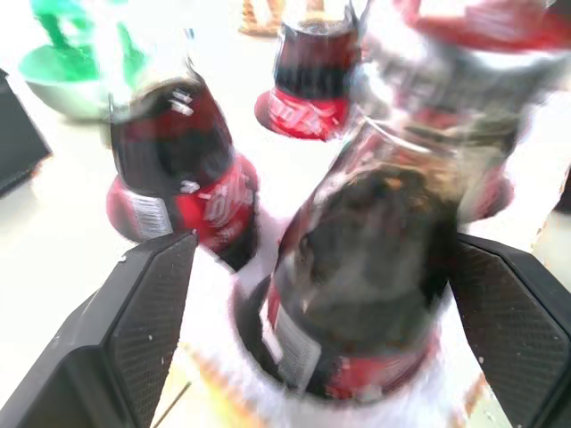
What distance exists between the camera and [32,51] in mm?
355

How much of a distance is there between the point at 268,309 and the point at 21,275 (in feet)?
0.747

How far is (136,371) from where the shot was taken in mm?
64

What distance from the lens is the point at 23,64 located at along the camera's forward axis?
1.156 ft

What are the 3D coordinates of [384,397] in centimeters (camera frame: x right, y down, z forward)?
(2.9, 5.3, 10.2)

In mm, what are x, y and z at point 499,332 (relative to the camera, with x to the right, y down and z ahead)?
(44, 24, 72)

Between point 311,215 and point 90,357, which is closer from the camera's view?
point 90,357

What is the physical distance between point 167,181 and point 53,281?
0.584ft

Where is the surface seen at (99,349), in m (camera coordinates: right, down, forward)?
(-0.029, 0.021, 0.055)

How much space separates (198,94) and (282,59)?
7.1cm

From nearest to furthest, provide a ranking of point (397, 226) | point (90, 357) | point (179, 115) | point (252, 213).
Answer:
point (90, 357)
point (397, 226)
point (179, 115)
point (252, 213)

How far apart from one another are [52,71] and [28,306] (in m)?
0.255

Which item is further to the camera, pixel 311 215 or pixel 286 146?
pixel 286 146

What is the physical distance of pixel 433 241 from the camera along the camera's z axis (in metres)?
0.085

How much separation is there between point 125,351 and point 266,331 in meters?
0.055

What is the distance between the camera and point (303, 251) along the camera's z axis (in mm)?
92

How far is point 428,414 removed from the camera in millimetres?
99

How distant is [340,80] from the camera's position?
0.570 feet

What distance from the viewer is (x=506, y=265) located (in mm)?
73

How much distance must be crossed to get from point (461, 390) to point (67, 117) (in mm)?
439

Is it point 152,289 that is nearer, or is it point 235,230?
point 152,289

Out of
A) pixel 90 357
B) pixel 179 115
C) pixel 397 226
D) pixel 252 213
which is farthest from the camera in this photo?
pixel 252 213

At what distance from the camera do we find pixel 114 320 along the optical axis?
0.195 feet
